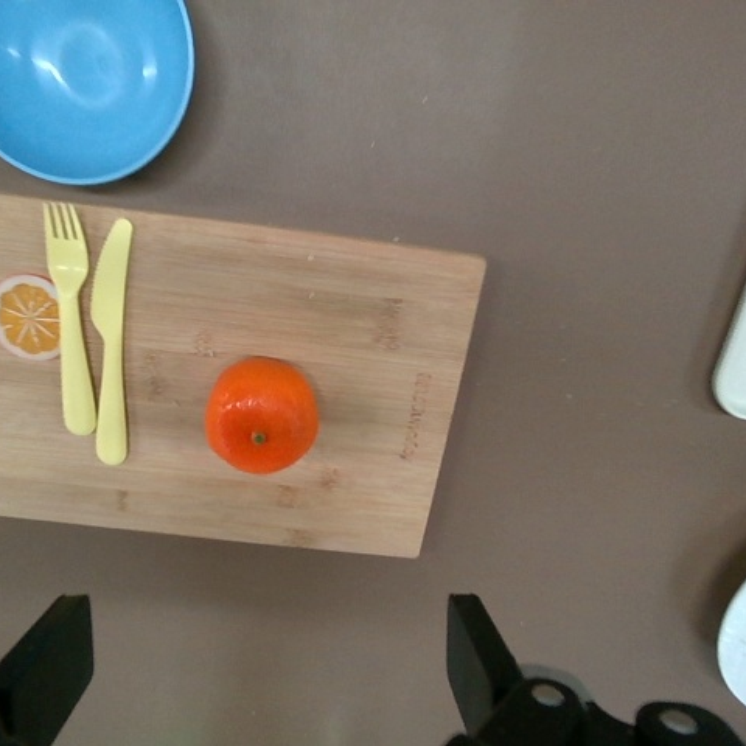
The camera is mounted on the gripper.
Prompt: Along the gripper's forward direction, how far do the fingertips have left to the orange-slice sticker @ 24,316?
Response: 245 millimeters

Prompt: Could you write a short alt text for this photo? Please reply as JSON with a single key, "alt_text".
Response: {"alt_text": "Top-down view of a wooden board holding an orange fruit, a yellow fork and a yellow knife, with a blue dish nearby and black gripper fingers at the bottom edge."}

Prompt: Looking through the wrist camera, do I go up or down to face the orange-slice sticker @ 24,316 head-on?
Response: up

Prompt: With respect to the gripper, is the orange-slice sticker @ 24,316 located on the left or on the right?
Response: left

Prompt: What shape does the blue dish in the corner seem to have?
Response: It looks round, though part of it is cut off by the edge of the photo.

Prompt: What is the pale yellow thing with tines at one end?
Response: It is a fork.

